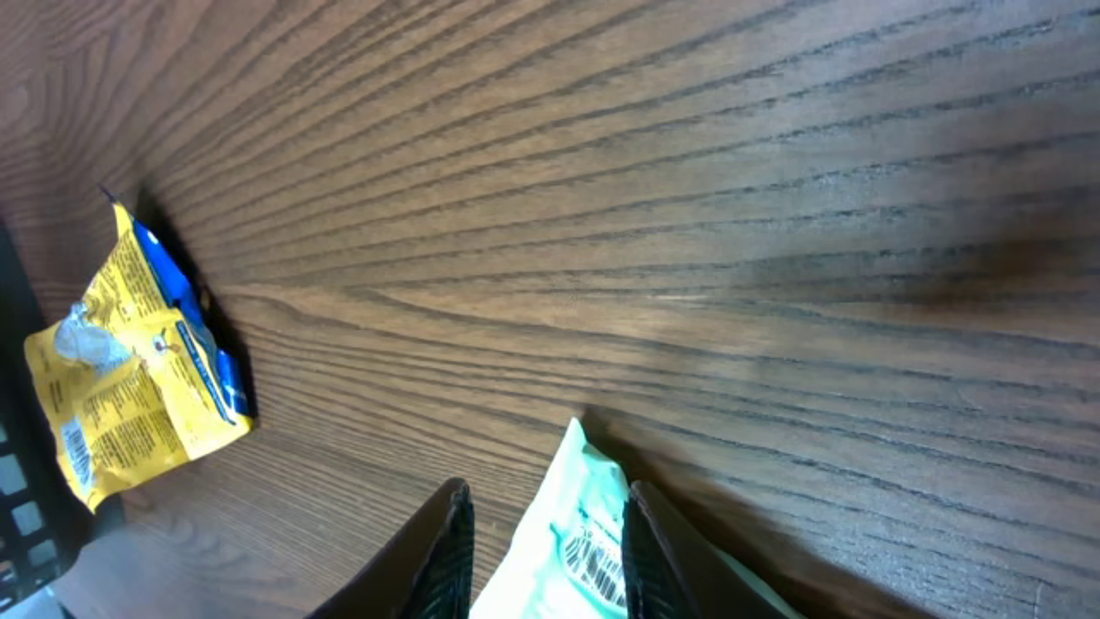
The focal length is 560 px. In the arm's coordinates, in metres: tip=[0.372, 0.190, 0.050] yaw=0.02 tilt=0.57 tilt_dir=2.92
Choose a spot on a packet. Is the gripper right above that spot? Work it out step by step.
Packet: pixel (140, 389)
Going straight down, the gripper lands at: (668, 386)
Error right in the picture ≈ -0.292 m
Error up in the picture ≈ -0.071 m
Picture right, in the arm's axes = (cos(yaw), sin(yaw)) = (cos(0.02), sin(0.02)) = (1.000, 0.020)
Picture up, in the arm's axes = (-sin(yaw), cos(yaw)) = (-0.020, 1.000)
Move = error right * picture right + error up * picture up = -0.292 * (1.000, 0.020) + (-0.071) * (-0.020, 1.000) = (-0.291, -0.077) m
Goal = tip + move = (0.372, 0.190) + (-0.291, -0.077) = (0.081, 0.113) m
Distance to move = sqrt((-0.291)^2 + (-0.077)^2) = 0.301 m
Lined up (within 0.02 m)? 0.301 >= 0.02, so no
